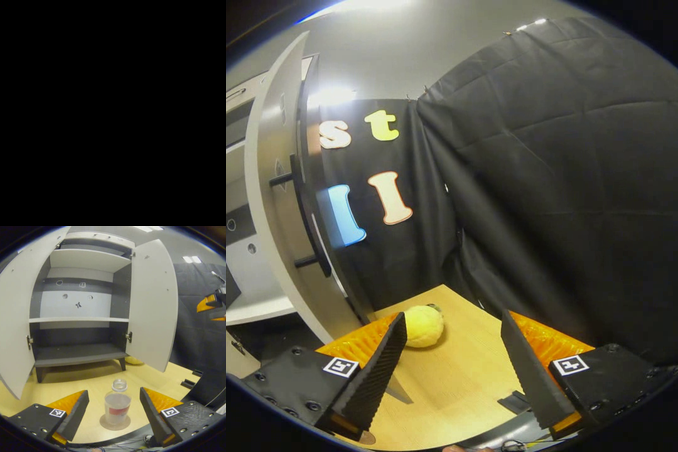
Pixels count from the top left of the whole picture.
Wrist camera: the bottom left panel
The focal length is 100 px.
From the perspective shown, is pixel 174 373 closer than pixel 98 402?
No

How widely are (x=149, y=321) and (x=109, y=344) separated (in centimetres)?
35.6

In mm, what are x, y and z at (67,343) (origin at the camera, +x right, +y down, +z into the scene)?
(-314, 35, 640)

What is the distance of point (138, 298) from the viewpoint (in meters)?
0.440

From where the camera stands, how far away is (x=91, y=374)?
45.9 centimetres

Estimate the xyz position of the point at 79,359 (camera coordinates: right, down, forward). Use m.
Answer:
(-0.145, 0.102, 0.413)

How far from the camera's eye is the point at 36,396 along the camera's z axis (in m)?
0.234

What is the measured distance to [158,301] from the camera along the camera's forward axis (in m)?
0.334

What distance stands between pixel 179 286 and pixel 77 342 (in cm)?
124.7

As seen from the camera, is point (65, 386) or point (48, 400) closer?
point (48, 400)

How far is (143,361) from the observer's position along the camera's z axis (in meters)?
0.410

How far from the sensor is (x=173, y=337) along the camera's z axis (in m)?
0.296

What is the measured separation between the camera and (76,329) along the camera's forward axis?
64.4 centimetres

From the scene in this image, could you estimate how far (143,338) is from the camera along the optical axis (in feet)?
1.379

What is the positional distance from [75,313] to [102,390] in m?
0.568

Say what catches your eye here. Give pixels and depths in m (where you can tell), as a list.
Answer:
- round coaster [115, 423]
- bottle [117, 407]: 0.146 m
- wooden table [86, 380]: 0.405 m
- cabinet [79, 320]

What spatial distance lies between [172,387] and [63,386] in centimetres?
48.2

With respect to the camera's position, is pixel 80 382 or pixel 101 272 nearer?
pixel 80 382
